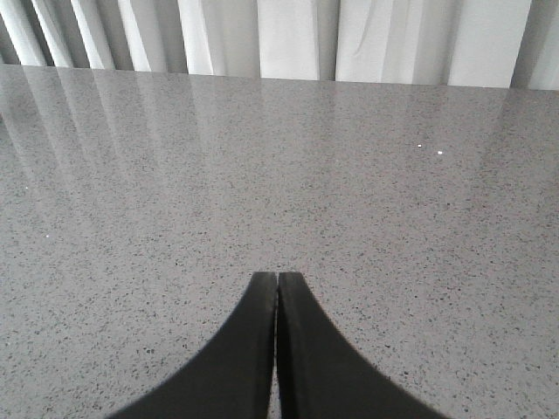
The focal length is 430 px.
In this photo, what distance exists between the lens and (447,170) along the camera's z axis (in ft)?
1.712

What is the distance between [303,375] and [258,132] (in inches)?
21.99

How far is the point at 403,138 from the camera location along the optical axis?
22.96 inches

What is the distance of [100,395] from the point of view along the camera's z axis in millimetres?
317

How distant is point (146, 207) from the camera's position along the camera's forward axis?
1.593 ft

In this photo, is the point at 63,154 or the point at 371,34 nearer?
the point at 63,154

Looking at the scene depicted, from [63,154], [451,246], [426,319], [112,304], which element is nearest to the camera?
[426,319]

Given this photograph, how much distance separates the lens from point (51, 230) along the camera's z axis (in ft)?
1.509

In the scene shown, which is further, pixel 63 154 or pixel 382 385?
pixel 63 154

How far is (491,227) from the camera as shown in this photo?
0.441 metres

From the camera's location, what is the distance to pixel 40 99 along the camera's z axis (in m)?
0.718

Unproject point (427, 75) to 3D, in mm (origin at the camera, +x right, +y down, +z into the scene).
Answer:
(251, -206, 720)

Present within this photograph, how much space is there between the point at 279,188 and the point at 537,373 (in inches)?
11.83

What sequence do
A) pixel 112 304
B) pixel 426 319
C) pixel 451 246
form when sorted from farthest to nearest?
pixel 451 246 → pixel 112 304 → pixel 426 319

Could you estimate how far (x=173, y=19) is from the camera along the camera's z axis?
29.70 inches

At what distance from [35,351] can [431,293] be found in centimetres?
33.2

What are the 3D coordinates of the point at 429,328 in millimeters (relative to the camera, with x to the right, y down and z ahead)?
(123, 105, 350)

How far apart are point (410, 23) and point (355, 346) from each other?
521mm

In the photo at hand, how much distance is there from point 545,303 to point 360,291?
15.3cm

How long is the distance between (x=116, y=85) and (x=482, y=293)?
65.3cm

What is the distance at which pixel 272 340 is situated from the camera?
0.090m

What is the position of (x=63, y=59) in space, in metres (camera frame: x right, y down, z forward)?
(-0.405, -0.265, 0.824)

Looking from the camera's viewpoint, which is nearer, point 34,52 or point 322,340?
point 322,340
